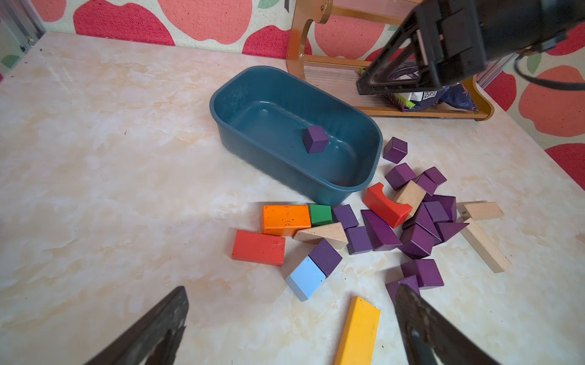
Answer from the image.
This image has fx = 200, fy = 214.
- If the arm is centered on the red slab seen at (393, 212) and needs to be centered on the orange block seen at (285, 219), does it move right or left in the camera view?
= left
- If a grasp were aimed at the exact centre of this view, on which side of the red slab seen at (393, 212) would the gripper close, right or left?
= left
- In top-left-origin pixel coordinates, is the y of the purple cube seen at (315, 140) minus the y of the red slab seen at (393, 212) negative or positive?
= negative
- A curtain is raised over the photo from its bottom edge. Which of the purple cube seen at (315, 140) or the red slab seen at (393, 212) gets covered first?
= the red slab
